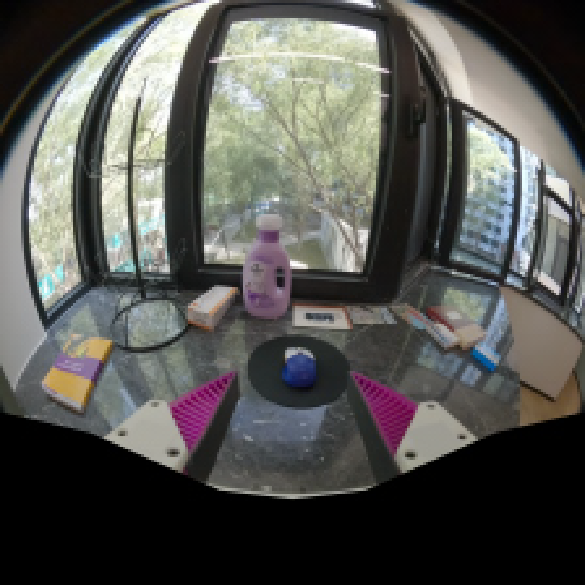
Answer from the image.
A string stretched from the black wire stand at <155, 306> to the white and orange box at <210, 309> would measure 23.6 centimetres.
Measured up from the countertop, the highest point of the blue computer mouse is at 5.5 centimetres.
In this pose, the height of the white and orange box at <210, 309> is 5.7 centimetres.
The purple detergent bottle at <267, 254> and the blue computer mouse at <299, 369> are 28.0 centimetres apart.
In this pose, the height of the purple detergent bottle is 25.9 centimetres.
